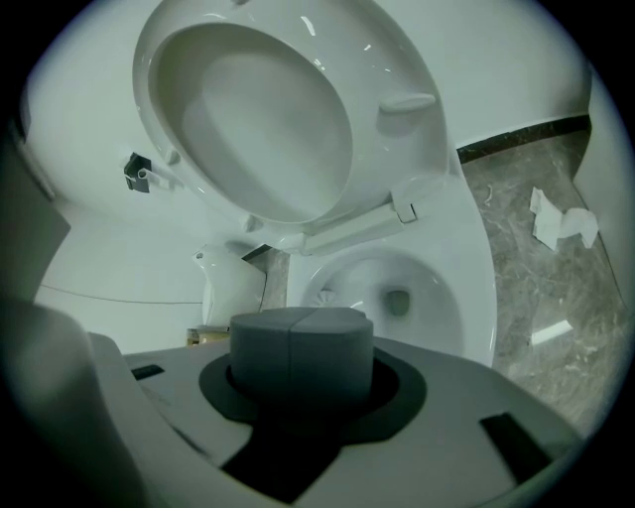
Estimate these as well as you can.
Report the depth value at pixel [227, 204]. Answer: Depth: 23.6 cm.
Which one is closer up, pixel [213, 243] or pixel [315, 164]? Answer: Should be pixel [315, 164].
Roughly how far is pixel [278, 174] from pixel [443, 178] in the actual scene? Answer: 23.0 cm
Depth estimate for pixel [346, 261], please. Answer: 28.6 cm, roughly.
